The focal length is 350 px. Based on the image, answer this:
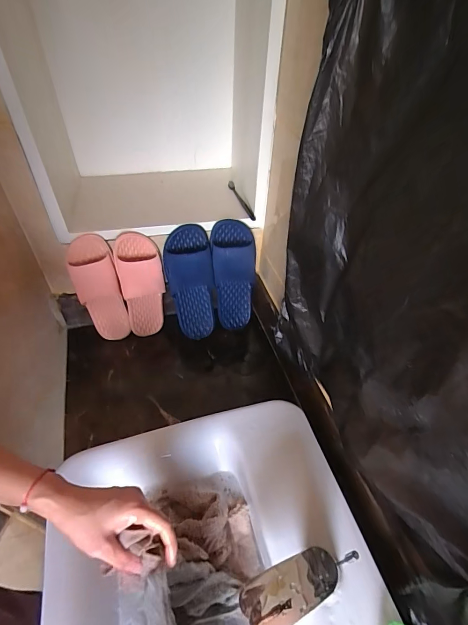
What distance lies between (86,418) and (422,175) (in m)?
0.719

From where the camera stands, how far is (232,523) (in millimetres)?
567

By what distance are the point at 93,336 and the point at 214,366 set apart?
0.317 metres

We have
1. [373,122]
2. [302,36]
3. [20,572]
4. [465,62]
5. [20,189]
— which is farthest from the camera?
[20,572]

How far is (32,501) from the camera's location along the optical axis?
14.56 inches

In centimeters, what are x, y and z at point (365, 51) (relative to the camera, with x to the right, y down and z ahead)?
(12.3, -24.5, 32.8)

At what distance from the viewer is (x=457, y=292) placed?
274 mm

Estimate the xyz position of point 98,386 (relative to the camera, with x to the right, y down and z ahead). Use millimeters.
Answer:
(-313, 172, 809)

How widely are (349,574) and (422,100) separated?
0.560 meters

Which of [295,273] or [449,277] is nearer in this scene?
[449,277]

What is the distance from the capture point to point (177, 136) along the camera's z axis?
40.46 inches

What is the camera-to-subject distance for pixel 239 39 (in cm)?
68.8

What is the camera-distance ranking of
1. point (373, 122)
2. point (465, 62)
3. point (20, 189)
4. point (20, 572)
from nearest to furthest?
point (465, 62), point (373, 122), point (20, 189), point (20, 572)

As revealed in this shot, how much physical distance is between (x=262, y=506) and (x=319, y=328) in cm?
30.8

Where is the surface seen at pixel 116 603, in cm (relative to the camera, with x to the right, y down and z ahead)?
(-16.4, 40.6, 48.7)

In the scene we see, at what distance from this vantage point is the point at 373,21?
311 millimetres

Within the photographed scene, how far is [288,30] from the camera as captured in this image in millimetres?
531

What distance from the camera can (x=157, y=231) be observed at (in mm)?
778

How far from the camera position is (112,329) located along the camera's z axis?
2.805 feet

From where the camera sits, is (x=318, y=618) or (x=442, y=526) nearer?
(x=442, y=526)

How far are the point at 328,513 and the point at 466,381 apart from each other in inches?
15.25

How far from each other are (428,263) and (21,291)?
2.742 feet

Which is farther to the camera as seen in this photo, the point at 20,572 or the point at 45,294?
the point at 20,572
